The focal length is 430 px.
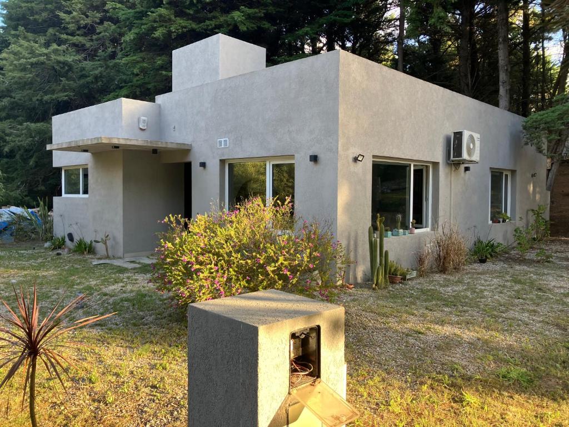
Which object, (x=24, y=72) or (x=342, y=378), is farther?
(x=24, y=72)

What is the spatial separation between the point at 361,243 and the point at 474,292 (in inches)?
85.9

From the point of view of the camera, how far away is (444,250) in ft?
31.2

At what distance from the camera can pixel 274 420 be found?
7.95 ft

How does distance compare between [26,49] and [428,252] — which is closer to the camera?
[428,252]

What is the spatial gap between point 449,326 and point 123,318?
4.48m

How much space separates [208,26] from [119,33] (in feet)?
24.8

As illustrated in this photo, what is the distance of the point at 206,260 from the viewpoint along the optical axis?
199 inches

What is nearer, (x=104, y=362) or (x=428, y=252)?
(x=104, y=362)

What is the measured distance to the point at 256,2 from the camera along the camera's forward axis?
19.6 meters

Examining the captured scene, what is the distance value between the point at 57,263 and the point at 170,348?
24.7ft

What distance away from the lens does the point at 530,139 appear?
1302cm

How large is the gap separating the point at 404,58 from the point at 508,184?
10.6 m

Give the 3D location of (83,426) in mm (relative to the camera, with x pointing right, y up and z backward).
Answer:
(-1530, -1619, -3254)

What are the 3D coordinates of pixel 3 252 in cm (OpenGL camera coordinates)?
(-845, -116, -1283)

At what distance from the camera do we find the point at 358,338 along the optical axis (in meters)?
5.17

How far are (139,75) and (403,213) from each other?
17321 millimetres

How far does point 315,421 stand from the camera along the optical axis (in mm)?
2572

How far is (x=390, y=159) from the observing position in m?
9.02

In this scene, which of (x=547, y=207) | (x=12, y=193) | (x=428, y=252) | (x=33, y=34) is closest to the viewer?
(x=428, y=252)

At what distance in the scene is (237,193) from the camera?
9.86 metres

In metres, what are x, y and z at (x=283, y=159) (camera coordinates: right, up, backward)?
(-0.02, 1.12, -8.81)

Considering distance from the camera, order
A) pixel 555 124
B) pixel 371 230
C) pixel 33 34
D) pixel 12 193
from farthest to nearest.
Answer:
pixel 33 34 > pixel 12 193 > pixel 555 124 > pixel 371 230
